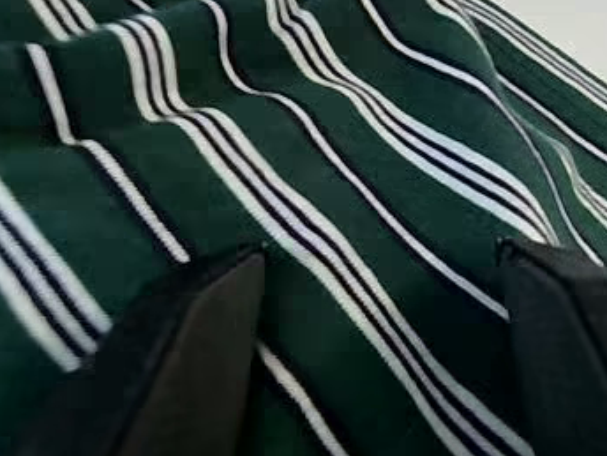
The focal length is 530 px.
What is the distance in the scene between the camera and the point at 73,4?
128 mm

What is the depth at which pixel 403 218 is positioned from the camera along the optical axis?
113mm

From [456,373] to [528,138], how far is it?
0.06 m

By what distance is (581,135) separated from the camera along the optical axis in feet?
0.48

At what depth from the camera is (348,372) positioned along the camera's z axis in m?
0.10

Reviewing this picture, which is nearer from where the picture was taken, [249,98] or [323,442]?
[323,442]

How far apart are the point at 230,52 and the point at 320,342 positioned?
0.07 m

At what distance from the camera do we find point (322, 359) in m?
0.10

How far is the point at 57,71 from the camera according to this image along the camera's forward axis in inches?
4.33

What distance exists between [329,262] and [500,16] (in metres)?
0.12

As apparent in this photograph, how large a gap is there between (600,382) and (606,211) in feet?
0.30

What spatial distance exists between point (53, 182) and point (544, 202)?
0.10 m

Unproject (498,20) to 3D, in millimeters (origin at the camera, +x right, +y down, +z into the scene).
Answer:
(64, -68, 164)

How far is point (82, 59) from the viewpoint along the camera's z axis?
11.2cm

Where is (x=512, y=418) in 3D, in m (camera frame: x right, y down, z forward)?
(0.037, 0.034, 0.094)

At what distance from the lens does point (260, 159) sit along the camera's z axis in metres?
0.12

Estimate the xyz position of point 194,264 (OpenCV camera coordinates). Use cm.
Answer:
(-1.6, 0.5, 8.8)

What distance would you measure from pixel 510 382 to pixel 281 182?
0.06m

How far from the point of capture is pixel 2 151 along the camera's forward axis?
0.10 meters

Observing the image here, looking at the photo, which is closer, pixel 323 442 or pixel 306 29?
pixel 323 442
